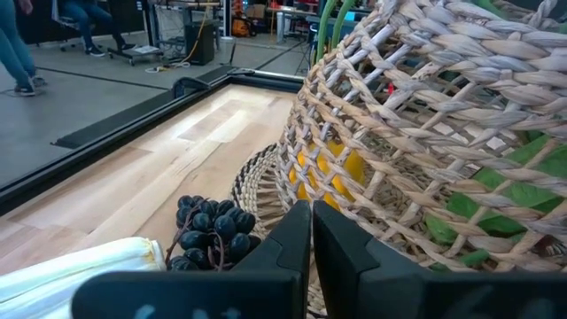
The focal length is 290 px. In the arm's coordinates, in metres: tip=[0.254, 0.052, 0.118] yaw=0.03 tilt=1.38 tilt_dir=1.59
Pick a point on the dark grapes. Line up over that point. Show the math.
Dark grapes: pixel (205, 228)
Where the gripper would land: below the picture
Offset right in the picture ≈ -0.057 m
Offset up in the picture ≈ 0.049 m
Picture right, in the arm's axes = (cos(yaw), sin(yaw)) = (cos(0.03), sin(0.03)) = (1.000, 0.030)
Picture up, in the arm's axes = (-sin(yaw), cos(yaw)) = (-0.030, 1.000)
Move = offset right * picture right + offset up * picture up = -0.057 * (1.000, 0.030) + 0.049 * (-0.030, 1.000) = (-0.058, 0.047) m
Target = tip + move = (0.254, 0.052) + (-0.058, 0.047) = (0.196, 0.099) m
Length of the move = sqrt((-0.058)^2 + 0.047^2) = 0.075 m
Lined up before moving (within 0.02 m)? 0.075 >= 0.02, so no
